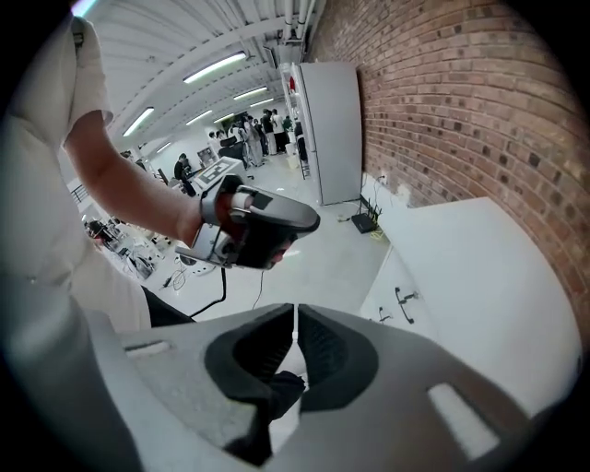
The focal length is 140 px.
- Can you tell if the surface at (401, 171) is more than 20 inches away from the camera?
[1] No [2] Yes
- [2] Yes
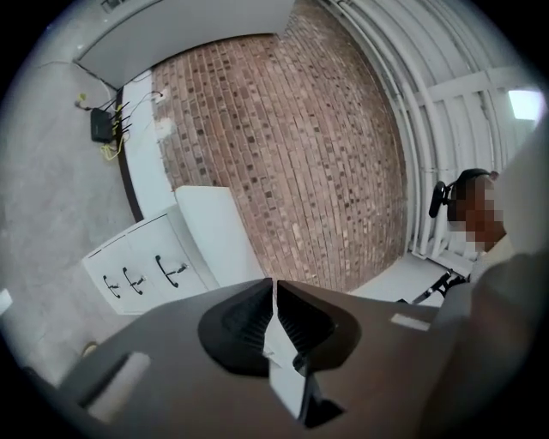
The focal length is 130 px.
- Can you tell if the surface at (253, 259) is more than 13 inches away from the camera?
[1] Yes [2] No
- [1] Yes
